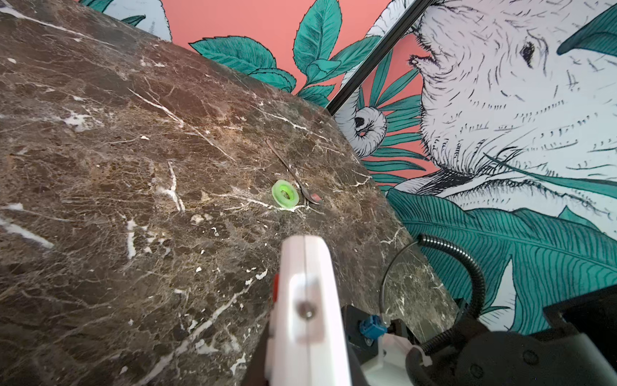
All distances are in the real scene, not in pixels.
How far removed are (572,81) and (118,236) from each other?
0.899 metres

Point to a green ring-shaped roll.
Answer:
[285,195]

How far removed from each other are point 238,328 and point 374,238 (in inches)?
15.27

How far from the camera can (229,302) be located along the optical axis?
10.27 inches

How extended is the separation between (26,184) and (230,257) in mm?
190

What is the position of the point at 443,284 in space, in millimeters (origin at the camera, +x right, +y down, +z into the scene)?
(406, 259, 748)

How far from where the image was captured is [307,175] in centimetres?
53.0

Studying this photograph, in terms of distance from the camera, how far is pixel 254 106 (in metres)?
0.549

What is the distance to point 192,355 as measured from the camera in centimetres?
21.2

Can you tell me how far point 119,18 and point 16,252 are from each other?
44.5 centimetres

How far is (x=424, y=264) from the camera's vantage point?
0.677 metres

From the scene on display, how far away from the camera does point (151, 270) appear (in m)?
0.228

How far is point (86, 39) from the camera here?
1.094 feet

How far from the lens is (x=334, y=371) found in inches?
2.28

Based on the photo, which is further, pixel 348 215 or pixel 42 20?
pixel 348 215

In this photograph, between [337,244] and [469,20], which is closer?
[337,244]

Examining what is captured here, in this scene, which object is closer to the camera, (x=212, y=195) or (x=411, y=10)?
(x=212, y=195)

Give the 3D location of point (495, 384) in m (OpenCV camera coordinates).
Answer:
(0.100, 0.096, 0.134)
